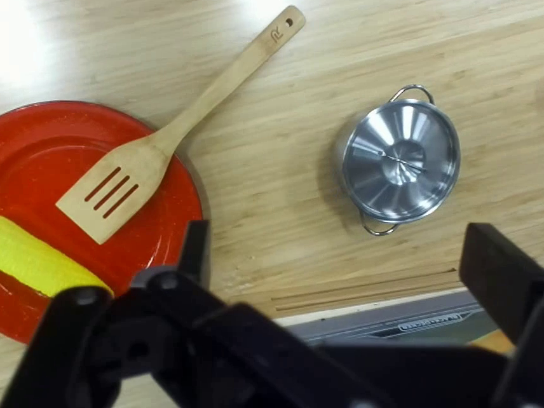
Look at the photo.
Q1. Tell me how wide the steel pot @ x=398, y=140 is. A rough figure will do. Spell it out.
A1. Twelve centimetres

